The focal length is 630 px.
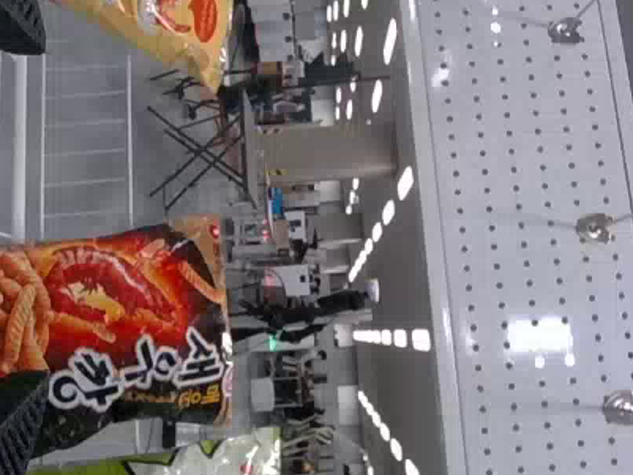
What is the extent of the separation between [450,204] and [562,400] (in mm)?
179

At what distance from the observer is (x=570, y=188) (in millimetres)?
529

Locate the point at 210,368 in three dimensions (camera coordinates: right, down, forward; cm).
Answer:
(-7.9, 9.8, 46.7)

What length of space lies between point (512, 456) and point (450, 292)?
136mm

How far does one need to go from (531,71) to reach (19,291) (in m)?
0.447

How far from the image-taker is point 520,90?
0.539 meters

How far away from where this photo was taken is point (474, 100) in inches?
21.11

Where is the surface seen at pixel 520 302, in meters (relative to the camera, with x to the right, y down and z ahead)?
(0.165, 0.052, 0.514)

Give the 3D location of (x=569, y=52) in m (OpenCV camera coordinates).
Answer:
(0.222, -0.163, 0.546)

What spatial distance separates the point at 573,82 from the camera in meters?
0.543

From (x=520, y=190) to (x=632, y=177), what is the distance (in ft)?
0.319

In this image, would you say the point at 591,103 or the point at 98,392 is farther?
the point at 591,103

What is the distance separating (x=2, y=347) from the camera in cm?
41.0

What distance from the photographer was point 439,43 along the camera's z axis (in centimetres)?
54.2

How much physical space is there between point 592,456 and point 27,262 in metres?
0.450

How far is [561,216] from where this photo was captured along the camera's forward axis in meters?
0.525

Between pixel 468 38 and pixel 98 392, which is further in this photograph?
pixel 468 38

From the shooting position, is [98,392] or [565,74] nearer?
[98,392]

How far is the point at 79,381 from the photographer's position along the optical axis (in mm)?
422

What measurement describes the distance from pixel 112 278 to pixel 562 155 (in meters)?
0.379

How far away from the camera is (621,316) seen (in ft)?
1.690
